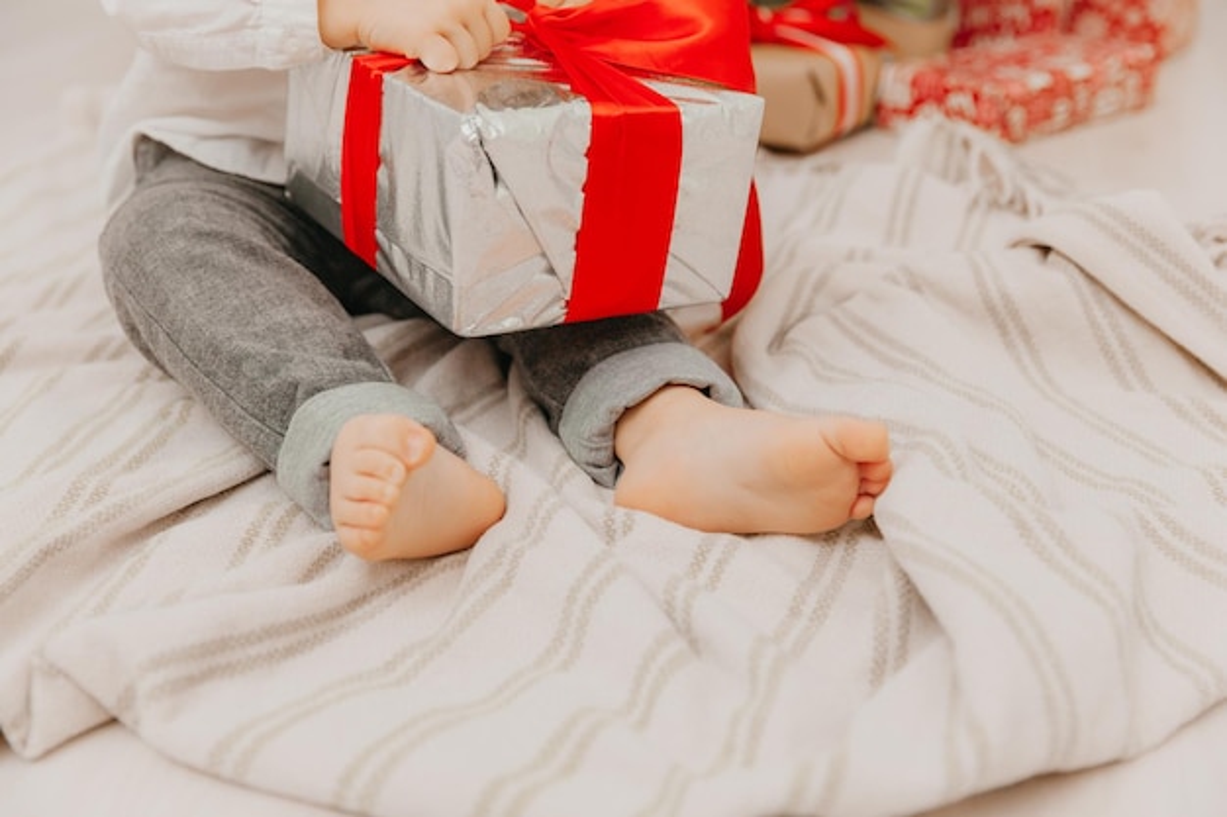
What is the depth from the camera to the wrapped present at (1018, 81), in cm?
132.1
